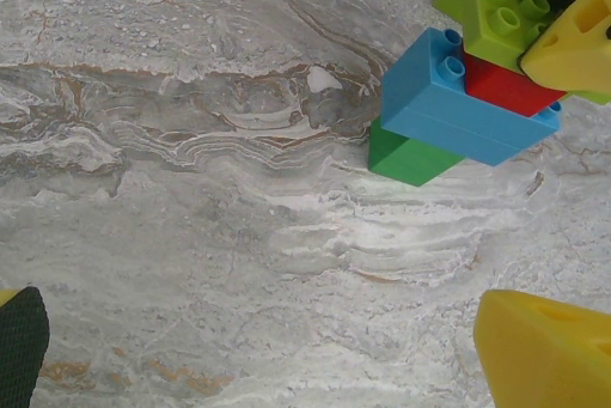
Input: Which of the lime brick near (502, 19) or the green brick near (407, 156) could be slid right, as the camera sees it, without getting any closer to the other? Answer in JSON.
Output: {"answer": "the lime brick"}
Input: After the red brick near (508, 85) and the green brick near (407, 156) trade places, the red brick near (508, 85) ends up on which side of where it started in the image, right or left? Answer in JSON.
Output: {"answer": "left"}
